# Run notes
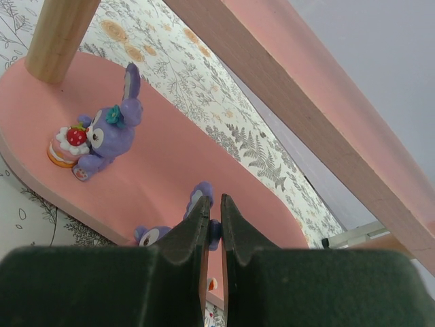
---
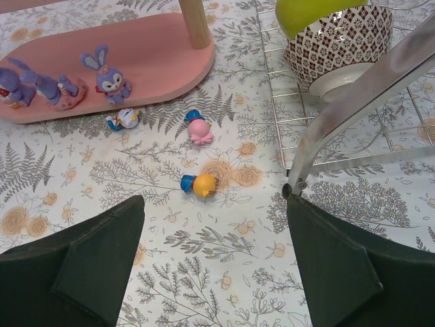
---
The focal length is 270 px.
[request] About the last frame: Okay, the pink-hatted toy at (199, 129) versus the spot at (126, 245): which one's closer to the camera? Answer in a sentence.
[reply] It's the spot at (126, 245).
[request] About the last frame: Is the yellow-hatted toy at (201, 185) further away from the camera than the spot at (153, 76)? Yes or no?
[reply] No.
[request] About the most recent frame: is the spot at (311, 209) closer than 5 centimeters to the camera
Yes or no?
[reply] No.
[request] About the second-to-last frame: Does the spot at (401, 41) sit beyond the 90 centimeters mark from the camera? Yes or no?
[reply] No.
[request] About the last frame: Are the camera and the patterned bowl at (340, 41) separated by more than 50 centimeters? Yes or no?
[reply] No.
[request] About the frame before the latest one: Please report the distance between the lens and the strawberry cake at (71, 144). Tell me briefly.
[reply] Close to 18.4 centimeters.
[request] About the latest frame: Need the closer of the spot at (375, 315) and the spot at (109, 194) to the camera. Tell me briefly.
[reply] Going with the spot at (375, 315).
